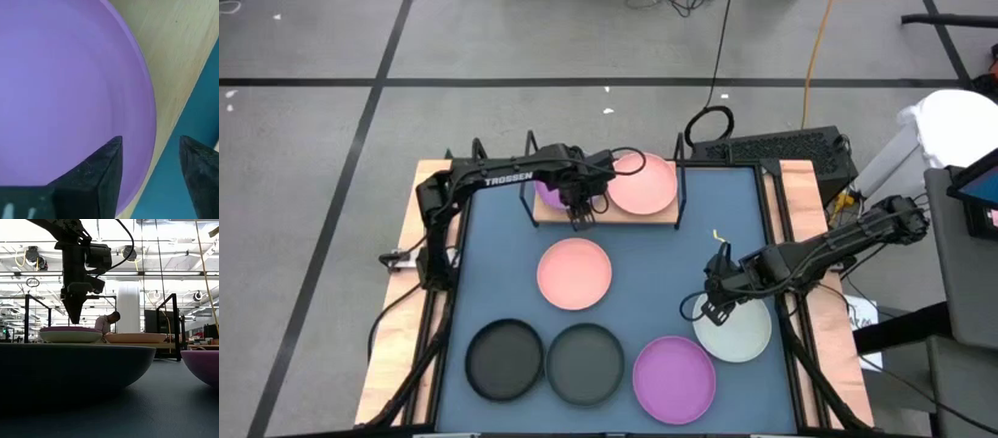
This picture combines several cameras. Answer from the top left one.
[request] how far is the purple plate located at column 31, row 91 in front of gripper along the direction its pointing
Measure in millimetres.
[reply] Around 60 mm forward.
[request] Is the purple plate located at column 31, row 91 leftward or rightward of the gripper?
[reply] Left, that's it.
